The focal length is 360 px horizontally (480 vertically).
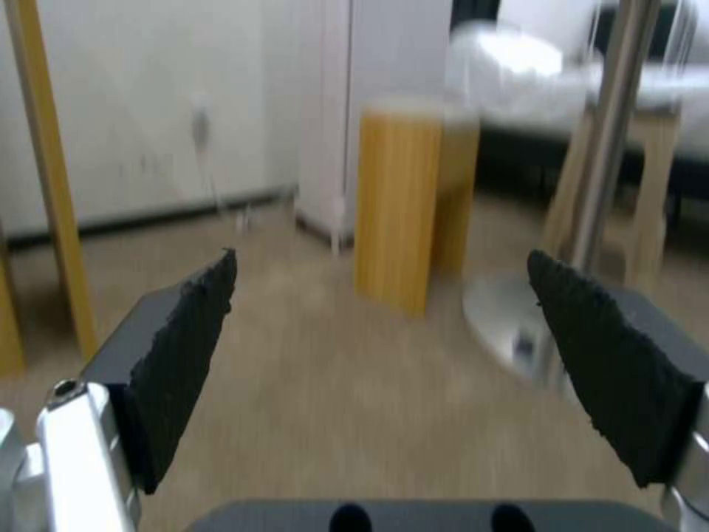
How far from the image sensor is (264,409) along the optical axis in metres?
0.69

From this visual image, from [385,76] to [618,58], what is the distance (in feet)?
2.25

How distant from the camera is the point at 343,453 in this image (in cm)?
61.2

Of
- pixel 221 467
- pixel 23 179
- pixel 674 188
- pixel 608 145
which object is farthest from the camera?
pixel 674 188

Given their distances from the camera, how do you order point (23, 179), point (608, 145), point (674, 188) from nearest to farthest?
point (608, 145), point (23, 179), point (674, 188)

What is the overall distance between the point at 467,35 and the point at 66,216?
6.866 ft

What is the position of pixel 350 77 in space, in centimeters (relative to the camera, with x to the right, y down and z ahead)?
(-1.4, -45.0, 115.8)

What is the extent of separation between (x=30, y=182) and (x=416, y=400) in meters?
1.31

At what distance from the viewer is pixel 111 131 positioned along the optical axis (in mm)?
1279

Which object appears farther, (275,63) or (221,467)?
(275,63)

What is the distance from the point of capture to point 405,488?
1.866 ft

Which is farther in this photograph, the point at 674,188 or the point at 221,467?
the point at 674,188

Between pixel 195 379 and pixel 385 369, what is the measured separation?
73.4cm

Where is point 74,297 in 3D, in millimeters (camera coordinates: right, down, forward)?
(-565, 52, 718)

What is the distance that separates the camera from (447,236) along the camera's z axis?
1.21 metres

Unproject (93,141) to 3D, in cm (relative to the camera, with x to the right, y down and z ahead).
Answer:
(-91.5, -32.0, 124.9)

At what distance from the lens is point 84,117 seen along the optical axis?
121.9 cm

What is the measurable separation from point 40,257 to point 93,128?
0.36 meters

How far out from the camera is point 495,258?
1.40 m

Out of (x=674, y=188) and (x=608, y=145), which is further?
(x=674, y=188)

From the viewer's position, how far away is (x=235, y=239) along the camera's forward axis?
1.39 metres

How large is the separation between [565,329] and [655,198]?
1.45 metres

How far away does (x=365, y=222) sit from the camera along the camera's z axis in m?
1.02
